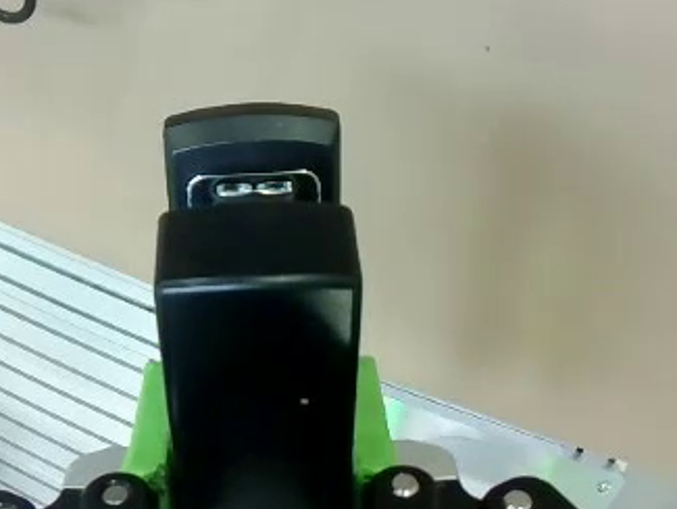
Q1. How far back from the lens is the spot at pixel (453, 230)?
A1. Roughly 36.7 centimetres.

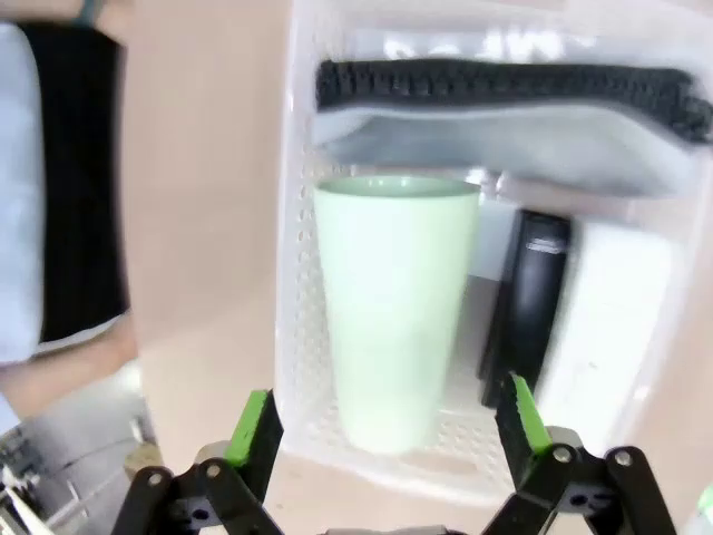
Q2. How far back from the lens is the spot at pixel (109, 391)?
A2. Roughly 173.6 centimetres.

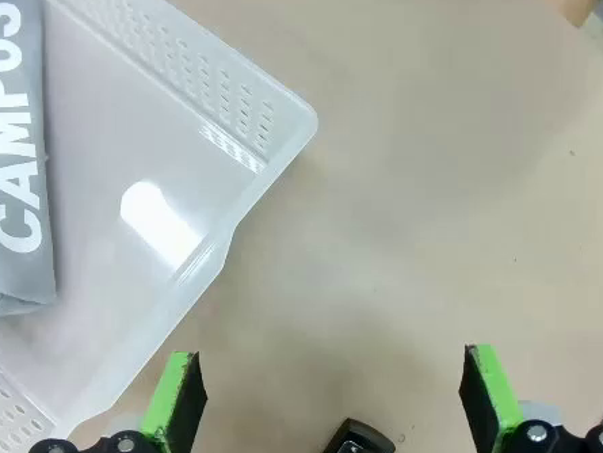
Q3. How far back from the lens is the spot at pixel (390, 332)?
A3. Roughly 26.1 centimetres.

